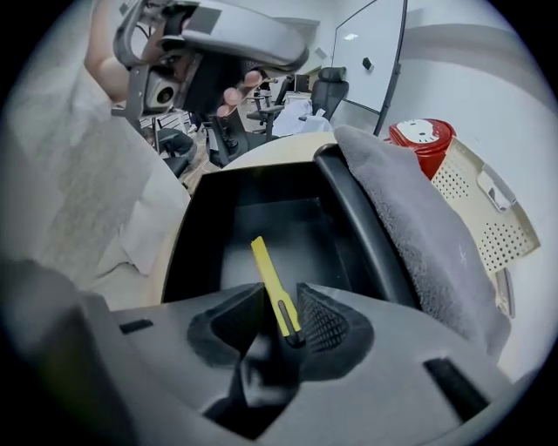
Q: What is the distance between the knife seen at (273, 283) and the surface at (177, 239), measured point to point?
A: 3.4 in
